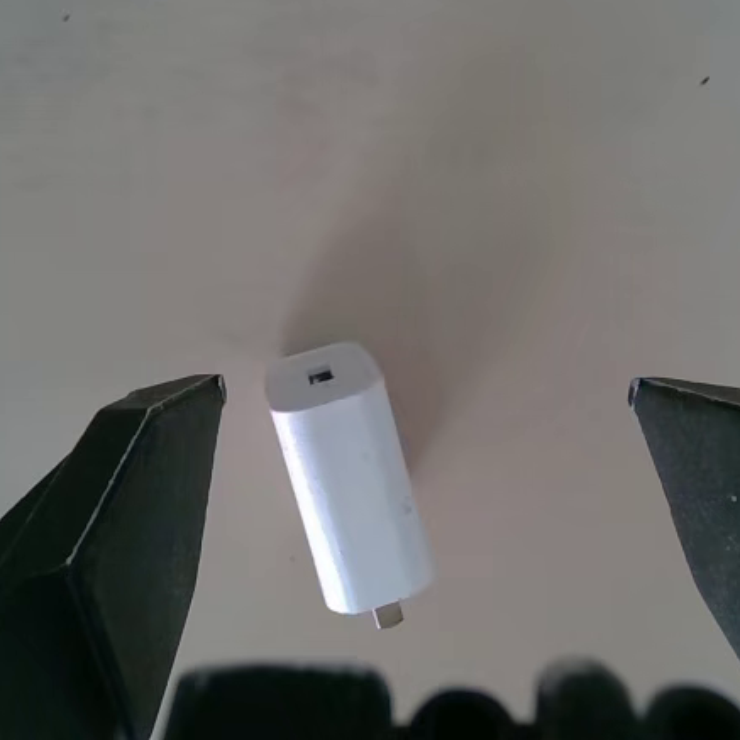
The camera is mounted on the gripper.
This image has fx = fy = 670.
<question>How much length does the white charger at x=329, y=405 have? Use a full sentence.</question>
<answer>The real-world length of the white charger at x=329, y=405 comes to approximately 6.2 cm.</answer>
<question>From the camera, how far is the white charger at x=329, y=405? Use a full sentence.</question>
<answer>The scene depth at the white charger at x=329, y=405 is 13.0 cm.</answer>
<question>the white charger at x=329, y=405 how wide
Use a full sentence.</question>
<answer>A grasp on the white charger at x=329, y=405 requires a jaw opening of about 2.3 cm.</answer>
